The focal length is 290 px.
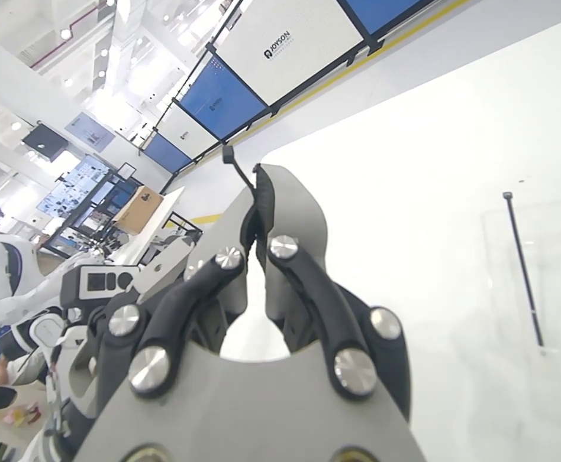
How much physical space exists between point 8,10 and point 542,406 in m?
7.400

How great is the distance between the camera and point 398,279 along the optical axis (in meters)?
0.280

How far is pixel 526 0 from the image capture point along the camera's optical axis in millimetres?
1171

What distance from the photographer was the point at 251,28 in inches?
86.40

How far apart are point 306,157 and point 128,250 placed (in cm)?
135.0

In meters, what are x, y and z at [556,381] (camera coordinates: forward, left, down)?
(0.179, -0.158, 0.084)

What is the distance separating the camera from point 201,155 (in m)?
4.051

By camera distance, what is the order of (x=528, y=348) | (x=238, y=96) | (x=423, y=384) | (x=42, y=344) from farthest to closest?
(x=238, y=96) → (x=42, y=344) → (x=423, y=384) → (x=528, y=348)

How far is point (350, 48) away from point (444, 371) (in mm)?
2589

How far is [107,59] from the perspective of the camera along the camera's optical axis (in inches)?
197.54

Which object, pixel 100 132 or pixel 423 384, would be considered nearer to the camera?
pixel 423 384

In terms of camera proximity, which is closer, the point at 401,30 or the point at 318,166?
the point at 318,166

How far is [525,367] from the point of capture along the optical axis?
0.628 ft

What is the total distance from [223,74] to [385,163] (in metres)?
2.997

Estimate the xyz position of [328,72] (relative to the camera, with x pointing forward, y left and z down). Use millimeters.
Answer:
(2390, -478, -1530)

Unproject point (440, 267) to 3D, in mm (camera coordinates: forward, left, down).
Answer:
(257, -143, 29)

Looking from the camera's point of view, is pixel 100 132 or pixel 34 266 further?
pixel 100 132

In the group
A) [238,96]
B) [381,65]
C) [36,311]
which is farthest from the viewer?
[238,96]

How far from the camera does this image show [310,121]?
2096 mm

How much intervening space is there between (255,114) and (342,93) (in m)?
1.422

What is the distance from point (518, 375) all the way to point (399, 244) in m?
0.132

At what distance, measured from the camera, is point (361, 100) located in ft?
5.658

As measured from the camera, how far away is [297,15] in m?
1.998
